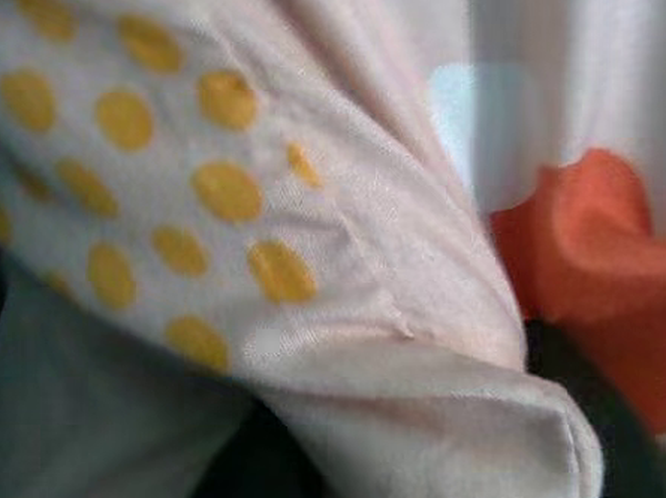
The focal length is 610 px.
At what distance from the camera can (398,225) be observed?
0.068 metres

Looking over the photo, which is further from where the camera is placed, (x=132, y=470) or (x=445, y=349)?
(x=132, y=470)

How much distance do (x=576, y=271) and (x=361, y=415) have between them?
0.116ft

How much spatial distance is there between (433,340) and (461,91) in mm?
32

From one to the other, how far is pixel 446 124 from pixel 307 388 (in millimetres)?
38

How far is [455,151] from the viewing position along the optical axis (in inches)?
3.07

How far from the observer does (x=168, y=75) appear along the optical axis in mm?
62

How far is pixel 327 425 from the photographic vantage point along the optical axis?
0.061m

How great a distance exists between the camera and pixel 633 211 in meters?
0.081

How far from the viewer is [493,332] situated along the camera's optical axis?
7.1cm

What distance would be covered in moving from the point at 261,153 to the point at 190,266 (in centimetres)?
1.4

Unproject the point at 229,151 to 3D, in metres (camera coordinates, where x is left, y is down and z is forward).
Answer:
(0.010, -0.010, 0.062)

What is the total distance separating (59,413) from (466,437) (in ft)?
0.237

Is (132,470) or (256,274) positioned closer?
(256,274)

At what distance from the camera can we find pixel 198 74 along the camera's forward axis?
62 mm

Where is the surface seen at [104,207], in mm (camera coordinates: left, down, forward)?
(23, -4, 64)

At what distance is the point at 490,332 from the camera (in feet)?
0.233

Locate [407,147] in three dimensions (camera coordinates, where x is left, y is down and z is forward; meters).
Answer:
(-0.009, -0.012, 0.071)

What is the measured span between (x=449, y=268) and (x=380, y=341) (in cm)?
1.3

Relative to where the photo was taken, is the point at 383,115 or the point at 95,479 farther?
the point at 95,479

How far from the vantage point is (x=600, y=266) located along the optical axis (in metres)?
0.075
